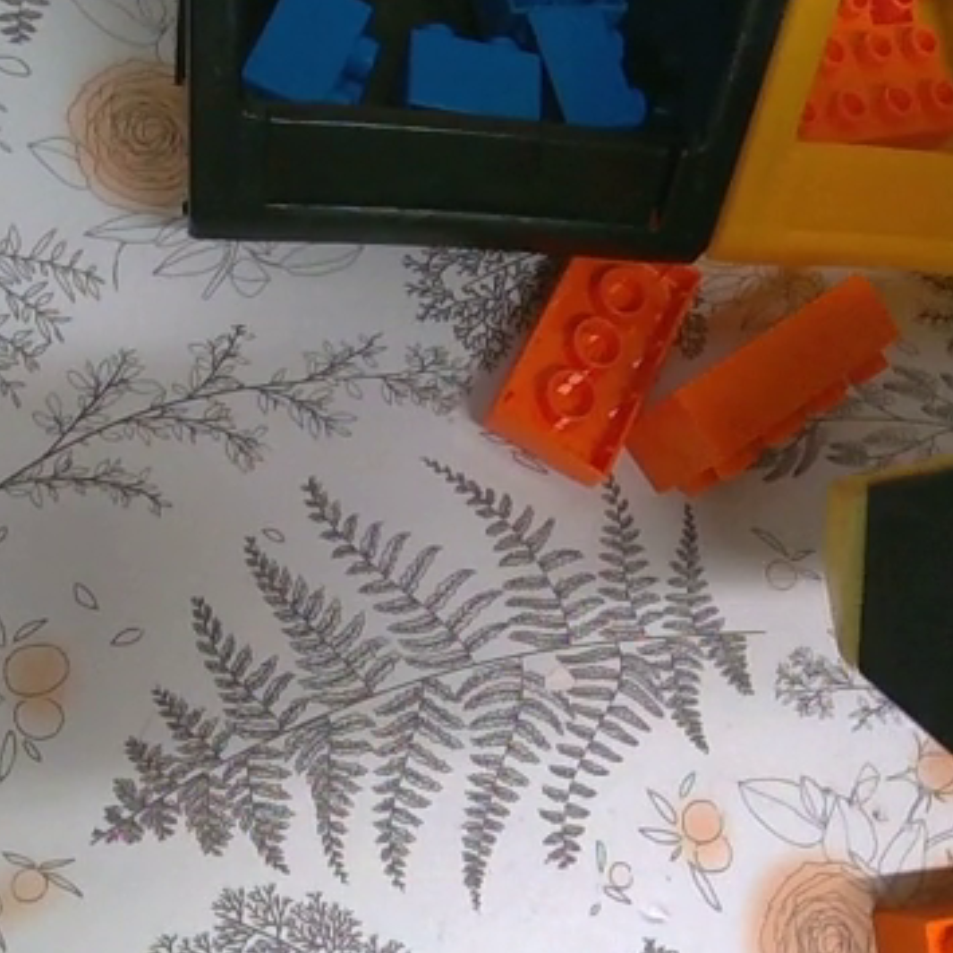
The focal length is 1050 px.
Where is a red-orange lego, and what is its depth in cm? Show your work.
Position in the image: (583, 374)
Edge pixels: (537, 324), (650, 381)
Span in the image = sqrt((650 - 537)^2 + (381 - 324)^2) = 127 px
Actual span: about 3.1 cm
Depth = focal length * actual span / span in the image = 1050 * 3.1 / 127 = 25.6 cm
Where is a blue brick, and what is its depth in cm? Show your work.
Position in the image: (315, 52)
Edge pixels: (267, 25), (365, 74)
Span in the image = sqrt((365 - 267)^2 + (74 - 25)^2) = 110 px
Actual span: about 2.4 cm
Depth = focal length * actual span / span in the image = 1050 * 2.4 / 110 = 22.9 cm
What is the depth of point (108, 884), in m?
0.214
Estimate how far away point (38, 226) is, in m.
0.237
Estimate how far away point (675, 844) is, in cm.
24.7
